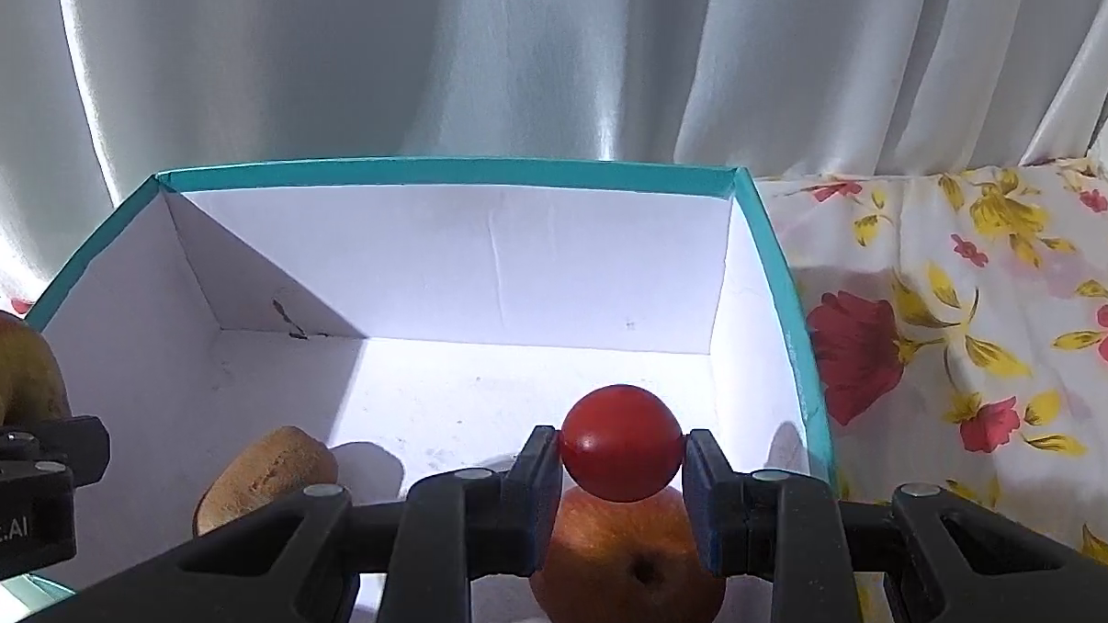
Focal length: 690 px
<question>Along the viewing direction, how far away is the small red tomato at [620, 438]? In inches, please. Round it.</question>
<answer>5 in.</answer>
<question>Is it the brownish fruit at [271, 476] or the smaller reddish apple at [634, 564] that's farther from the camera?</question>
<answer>The brownish fruit.</answer>
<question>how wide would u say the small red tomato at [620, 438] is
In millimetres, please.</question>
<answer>24 mm.</answer>
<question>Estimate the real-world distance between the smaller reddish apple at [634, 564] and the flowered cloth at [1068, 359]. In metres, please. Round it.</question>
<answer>0.28 m.</answer>
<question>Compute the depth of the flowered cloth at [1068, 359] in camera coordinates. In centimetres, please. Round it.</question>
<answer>33 cm.</answer>
